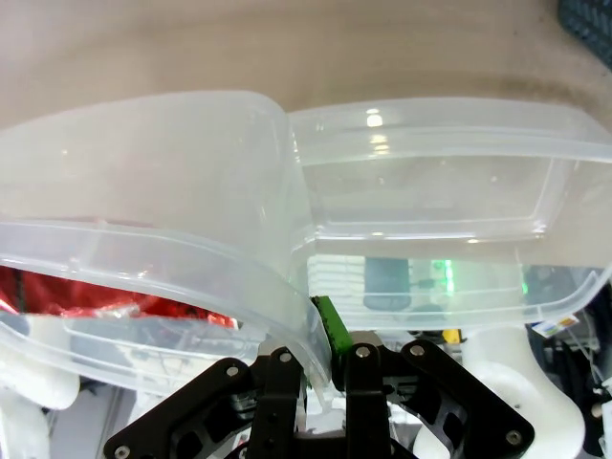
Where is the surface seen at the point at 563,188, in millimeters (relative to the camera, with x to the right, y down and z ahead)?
(264, -49, 286)

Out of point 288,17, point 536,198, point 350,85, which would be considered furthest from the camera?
point 536,198

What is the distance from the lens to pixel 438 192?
31.6cm

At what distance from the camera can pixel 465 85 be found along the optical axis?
0.234m

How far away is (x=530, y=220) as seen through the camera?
12.84 inches

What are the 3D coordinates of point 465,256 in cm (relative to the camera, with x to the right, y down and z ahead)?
(18.7, 2.4, 38.1)

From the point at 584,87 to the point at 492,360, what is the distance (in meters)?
0.373

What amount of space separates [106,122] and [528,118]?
0.370 m

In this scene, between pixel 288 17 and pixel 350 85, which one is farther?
pixel 350 85

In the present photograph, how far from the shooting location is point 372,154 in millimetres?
293

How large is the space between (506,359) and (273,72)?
46.0 cm

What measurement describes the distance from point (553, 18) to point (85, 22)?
0.378m

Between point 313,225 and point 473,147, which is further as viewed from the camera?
point 313,225

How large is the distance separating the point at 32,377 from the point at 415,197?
0.672 m

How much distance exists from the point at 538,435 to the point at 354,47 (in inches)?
19.69

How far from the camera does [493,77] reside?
223mm

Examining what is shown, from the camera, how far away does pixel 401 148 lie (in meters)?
0.284

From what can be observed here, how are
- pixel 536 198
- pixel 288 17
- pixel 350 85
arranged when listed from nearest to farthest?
pixel 288 17 < pixel 350 85 < pixel 536 198

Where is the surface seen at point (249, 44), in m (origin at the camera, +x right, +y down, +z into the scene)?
(-0.044, -0.146, 0.233)

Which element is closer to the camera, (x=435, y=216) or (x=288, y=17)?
(x=288, y=17)

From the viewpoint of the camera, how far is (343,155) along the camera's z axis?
298 mm

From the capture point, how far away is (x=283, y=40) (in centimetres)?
22.9

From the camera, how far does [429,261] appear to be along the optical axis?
38.7 cm
